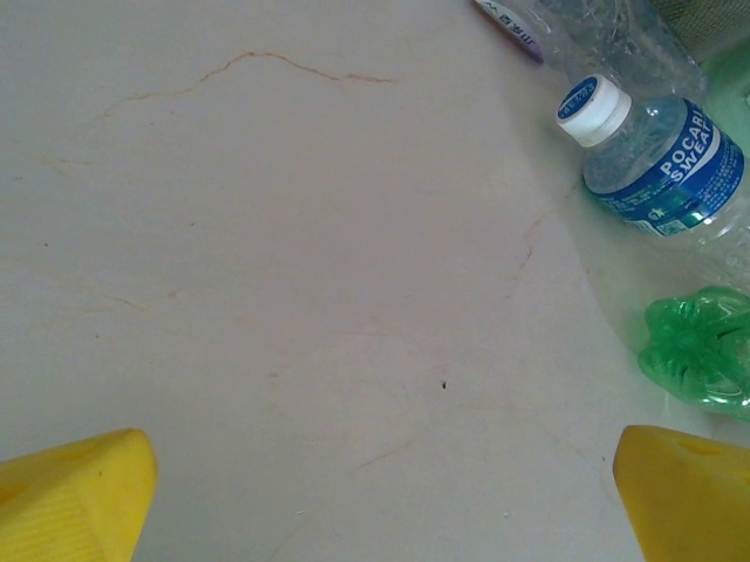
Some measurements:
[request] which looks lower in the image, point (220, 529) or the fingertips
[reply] point (220, 529)
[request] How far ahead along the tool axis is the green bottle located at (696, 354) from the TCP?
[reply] around 11.3 cm
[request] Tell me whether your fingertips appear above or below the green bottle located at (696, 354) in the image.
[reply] below
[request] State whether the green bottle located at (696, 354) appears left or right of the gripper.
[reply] right
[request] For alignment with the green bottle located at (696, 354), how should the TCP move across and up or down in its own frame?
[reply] right 15.1 cm; down 5.4 cm
